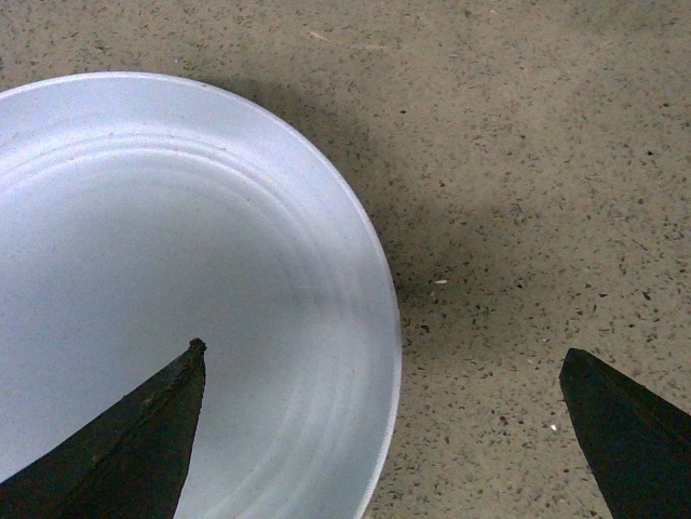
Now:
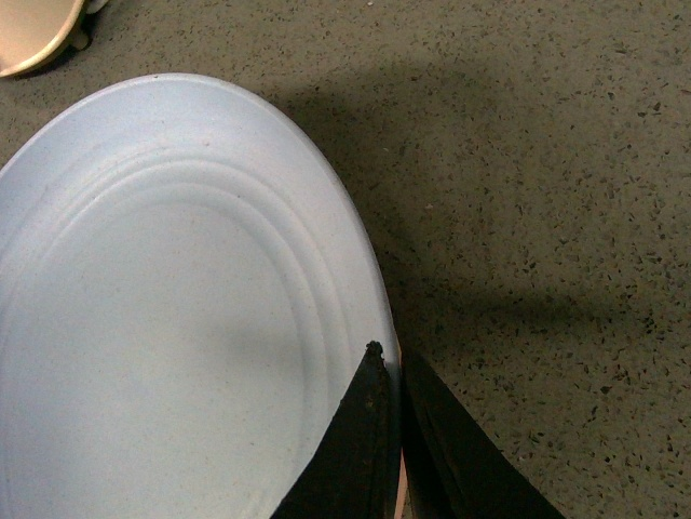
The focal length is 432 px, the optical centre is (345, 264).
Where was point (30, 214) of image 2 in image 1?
out of view
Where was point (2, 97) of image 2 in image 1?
out of view
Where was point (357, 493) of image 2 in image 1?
on the gripper
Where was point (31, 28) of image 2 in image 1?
out of view
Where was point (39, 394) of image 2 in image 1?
out of view
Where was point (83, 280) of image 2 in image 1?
out of view
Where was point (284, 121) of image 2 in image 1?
moved
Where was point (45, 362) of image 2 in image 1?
out of view
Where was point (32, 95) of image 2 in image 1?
out of view
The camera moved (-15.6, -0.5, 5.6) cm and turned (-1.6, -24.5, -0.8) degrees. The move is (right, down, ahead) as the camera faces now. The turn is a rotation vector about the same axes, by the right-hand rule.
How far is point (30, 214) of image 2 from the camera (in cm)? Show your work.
Match in image 1: out of view, so can't triangulate
Estimated depth ≈ 18.1 cm
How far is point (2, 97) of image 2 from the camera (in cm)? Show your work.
Match in image 1: out of view, so can't triangulate
Estimated depth ≈ 32.2 cm
